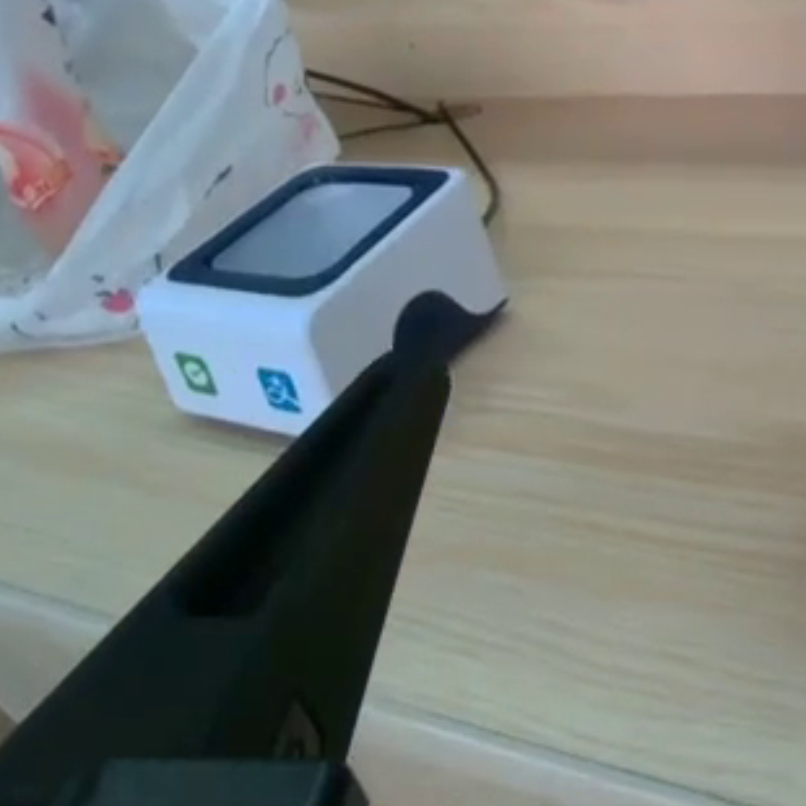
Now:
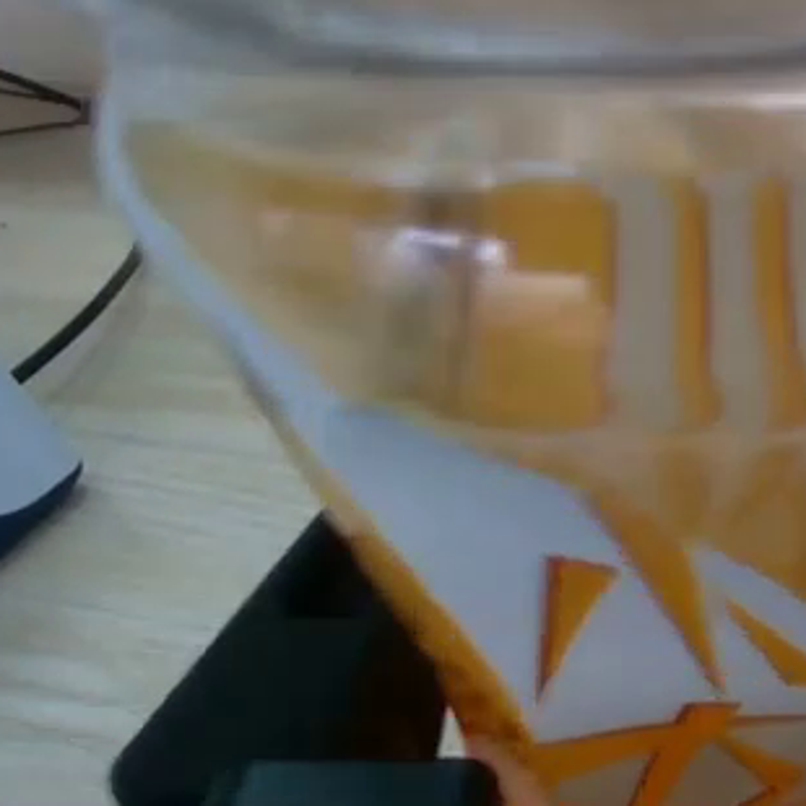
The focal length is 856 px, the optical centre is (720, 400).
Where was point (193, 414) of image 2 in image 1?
[564, 279]
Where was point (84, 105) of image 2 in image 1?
[428, 112]
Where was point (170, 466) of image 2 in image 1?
[558, 303]
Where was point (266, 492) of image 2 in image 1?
[624, 314]
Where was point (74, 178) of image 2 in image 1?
[436, 155]
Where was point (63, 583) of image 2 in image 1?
[512, 356]
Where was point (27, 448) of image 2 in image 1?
[490, 277]
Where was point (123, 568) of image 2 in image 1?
[546, 349]
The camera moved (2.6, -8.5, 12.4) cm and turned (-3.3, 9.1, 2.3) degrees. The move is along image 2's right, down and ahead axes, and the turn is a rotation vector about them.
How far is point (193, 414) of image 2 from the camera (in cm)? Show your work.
Same point in image 1: (564, 279)
Lens distortion: small
Corrected for the turn = (564, 279) rotated by (3.3, -9.1, -2.3) degrees = (410, 231)
Shift in x = 410 - 193 = 217 px
Pixels from centre = 410 - 720 = -310 px
Depth = (focal length * move right - pixels from centre * move ahead) / shift = (856 * 2.6 - (-310) * 12.4) / 217 = (2225.6 - (-3844)) / 217 = 6069.6 / 217 = 28.0 cm
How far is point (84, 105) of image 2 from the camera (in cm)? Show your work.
Same point in image 1: (428, 112)
Lens distortion: small
Corrected for the turn = (428, 112) rotated by (3.3, -9.1, -2.3) degrees = (243, 48)
Shift in x = 243 - 84 = 159 px
Pixels from centre = 243 - 720 = -477 px
Depth = (focal length * move right - pixels from centre * move ahead) / shift = (856 * 2.6 - (-477) * 12.4) / 159 = (2225.6 - (-5914.8)) / 159 = 8140.4 / 159 = 51.2 cm
